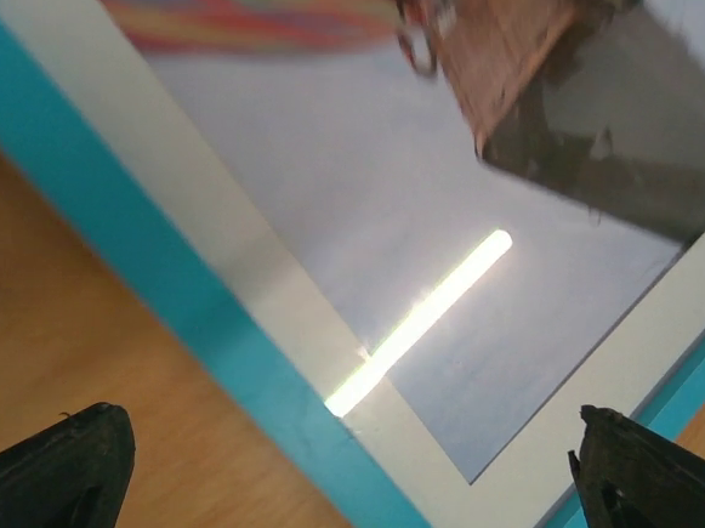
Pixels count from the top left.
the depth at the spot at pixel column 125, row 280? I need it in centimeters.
about 13.6cm
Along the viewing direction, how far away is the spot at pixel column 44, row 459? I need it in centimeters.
about 7.0cm
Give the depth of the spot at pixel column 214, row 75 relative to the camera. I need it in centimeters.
about 14.5cm
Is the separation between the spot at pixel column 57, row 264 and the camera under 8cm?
no
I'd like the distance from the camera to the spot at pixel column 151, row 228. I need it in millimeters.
about 138mm
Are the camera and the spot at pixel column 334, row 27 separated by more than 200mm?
no
